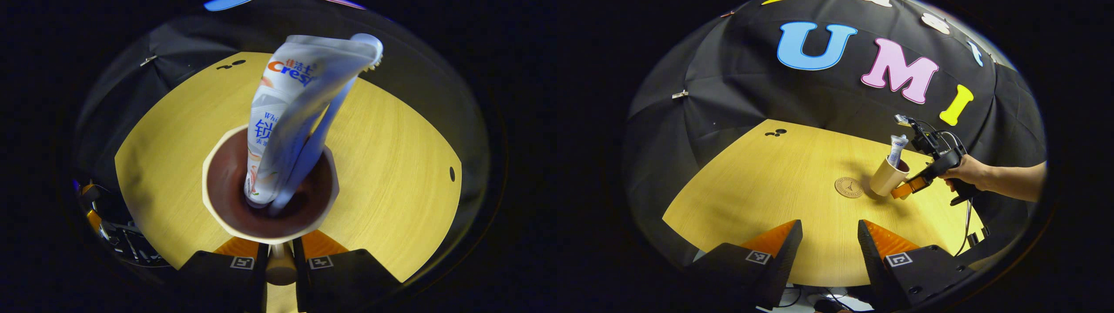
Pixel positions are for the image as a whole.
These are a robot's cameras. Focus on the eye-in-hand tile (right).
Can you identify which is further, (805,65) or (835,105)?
(835,105)

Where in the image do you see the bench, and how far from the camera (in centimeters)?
(771, 183), 34.5 centimeters

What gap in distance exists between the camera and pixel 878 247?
0.088m

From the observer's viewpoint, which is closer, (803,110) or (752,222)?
(752,222)

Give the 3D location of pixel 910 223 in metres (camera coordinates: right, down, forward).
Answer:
(0.221, 0.219, 0.333)

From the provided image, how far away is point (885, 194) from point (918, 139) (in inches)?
7.23

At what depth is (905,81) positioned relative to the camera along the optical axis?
0.538 metres

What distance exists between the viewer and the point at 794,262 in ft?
0.609

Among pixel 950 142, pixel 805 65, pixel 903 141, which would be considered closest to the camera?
pixel 903 141

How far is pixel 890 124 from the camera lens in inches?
28.04

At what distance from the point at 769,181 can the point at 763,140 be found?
0.249 meters

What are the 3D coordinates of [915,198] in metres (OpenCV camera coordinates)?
(0.293, 0.168, 0.438)

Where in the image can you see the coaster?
(849, 187)

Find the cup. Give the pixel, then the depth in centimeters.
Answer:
(887, 177), 33.5 centimeters

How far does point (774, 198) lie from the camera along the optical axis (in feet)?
1.013

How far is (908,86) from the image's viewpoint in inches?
21.79

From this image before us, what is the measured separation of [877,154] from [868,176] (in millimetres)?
216

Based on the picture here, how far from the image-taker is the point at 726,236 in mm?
176

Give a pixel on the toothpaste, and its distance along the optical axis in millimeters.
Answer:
(896, 149), 333 millimeters

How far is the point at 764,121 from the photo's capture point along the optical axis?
678 mm

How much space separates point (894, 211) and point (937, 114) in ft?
2.187
